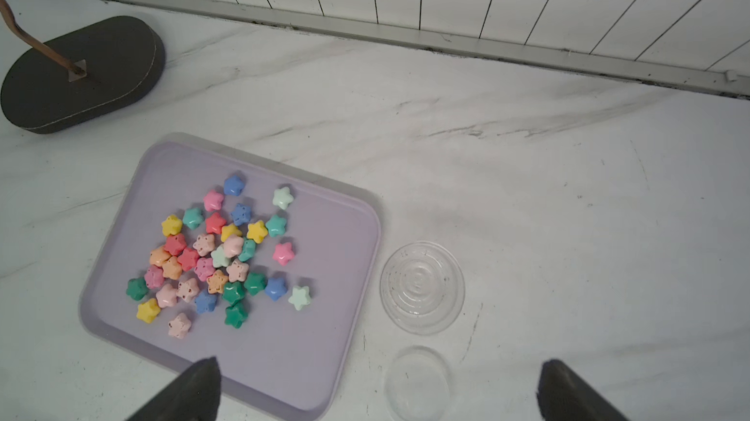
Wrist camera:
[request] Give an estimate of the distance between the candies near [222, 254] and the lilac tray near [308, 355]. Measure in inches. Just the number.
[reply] 5.5
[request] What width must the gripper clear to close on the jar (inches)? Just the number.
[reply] 3.6
